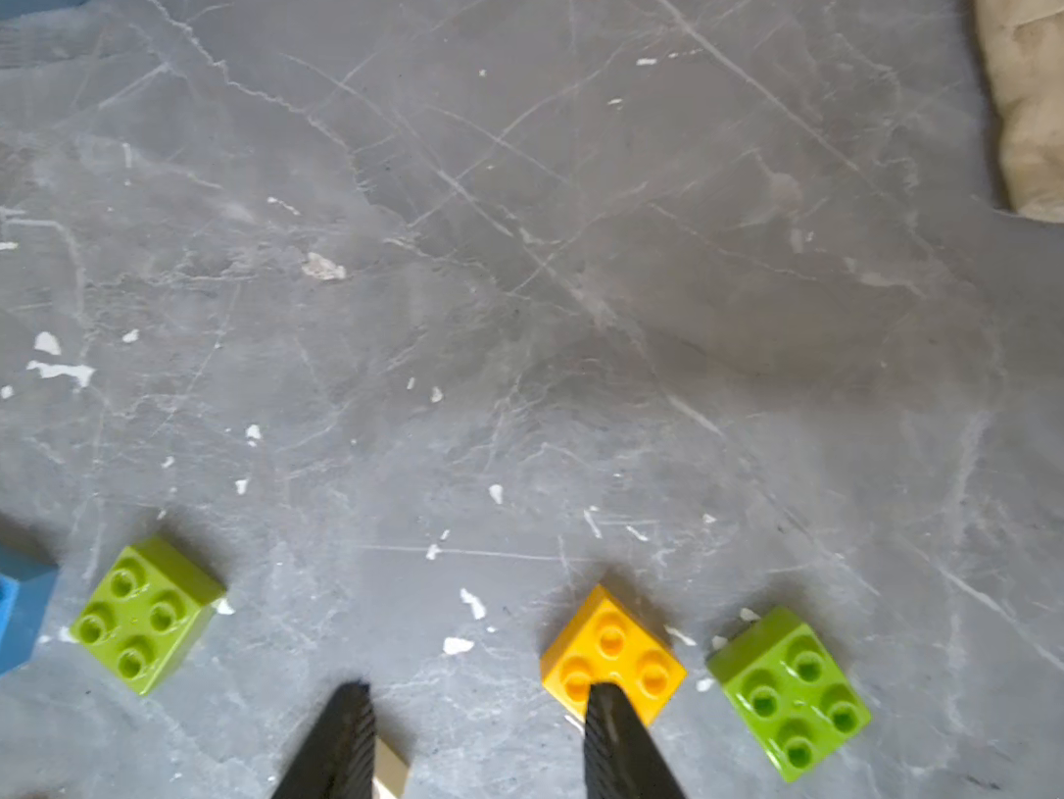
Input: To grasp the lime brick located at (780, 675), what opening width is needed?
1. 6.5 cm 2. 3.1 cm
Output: 2.
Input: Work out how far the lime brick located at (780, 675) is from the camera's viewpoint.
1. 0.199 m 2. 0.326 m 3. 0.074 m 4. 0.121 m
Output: 1.
